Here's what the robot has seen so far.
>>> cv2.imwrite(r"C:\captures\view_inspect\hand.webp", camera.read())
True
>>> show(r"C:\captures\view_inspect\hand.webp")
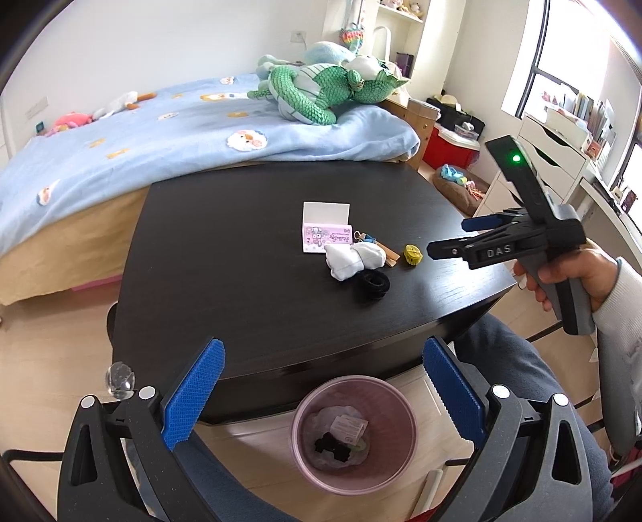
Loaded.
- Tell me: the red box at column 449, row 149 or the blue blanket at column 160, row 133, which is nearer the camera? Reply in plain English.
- Pretty sure it's the blue blanket.
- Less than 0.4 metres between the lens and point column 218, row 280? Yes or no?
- yes
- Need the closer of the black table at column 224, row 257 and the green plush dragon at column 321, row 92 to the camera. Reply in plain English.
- The black table is closer to the camera.
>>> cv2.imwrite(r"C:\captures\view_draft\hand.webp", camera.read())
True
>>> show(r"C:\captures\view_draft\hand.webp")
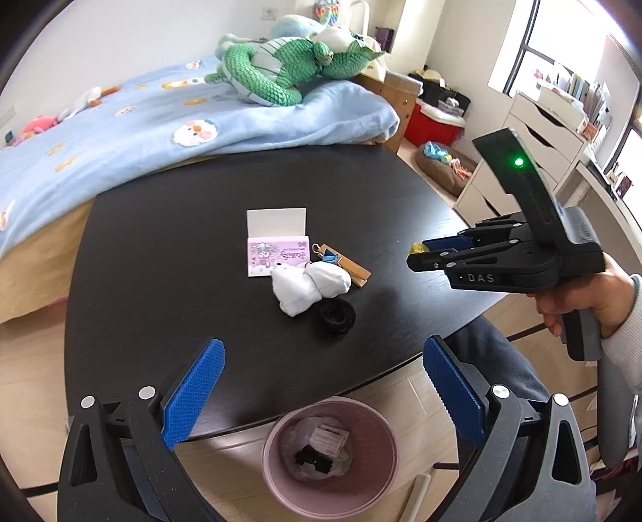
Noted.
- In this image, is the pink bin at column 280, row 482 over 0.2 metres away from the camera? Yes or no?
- yes
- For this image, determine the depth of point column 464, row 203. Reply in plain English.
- Depth: 0.992 metres.
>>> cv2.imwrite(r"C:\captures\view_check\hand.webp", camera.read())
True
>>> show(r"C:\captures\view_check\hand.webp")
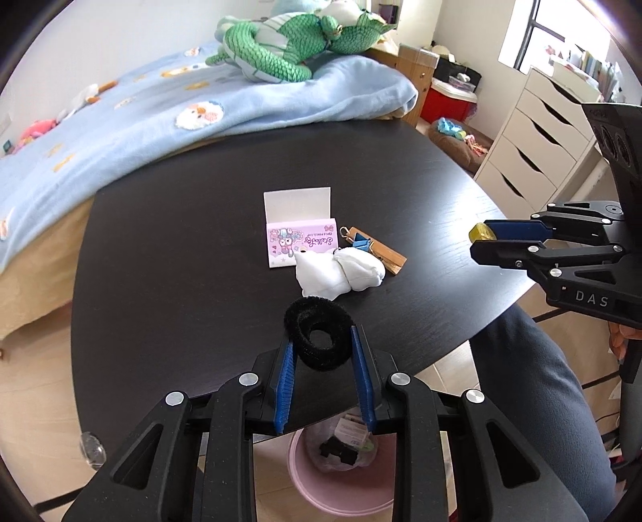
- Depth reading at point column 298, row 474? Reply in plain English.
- The depth is 0.256 metres.
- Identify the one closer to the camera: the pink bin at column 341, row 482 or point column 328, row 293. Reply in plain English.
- It's point column 328, row 293.
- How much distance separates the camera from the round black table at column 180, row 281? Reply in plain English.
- Roughly 0.202 metres from the viewpoint.
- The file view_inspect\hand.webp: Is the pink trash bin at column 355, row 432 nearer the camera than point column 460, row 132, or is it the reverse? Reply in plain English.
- The closer one is the pink trash bin at column 355, row 432.
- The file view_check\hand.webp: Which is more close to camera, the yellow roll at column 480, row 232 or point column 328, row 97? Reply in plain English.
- The yellow roll at column 480, row 232, it seems.
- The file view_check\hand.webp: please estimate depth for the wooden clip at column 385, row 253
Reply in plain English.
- 0.221 metres or so.
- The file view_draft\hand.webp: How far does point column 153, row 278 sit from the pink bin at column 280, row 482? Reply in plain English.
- Around 0.359 metres, point to point.
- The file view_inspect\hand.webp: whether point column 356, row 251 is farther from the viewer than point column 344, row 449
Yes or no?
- no
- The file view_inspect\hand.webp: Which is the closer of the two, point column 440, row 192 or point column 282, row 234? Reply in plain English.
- Point column 282, row 234, I think.
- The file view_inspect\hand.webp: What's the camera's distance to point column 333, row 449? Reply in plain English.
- 0.431 metres, roughly.
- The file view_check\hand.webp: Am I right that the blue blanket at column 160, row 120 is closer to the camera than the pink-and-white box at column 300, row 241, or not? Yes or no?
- no
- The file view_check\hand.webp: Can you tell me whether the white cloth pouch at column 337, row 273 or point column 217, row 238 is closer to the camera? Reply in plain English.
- The white cloth pouch at column 337, row 273.
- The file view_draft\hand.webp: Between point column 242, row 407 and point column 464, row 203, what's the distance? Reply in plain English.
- My estimate is 1.178 metres.
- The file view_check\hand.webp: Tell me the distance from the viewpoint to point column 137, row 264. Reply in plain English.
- It's roughly 0.205 metres from the lens.
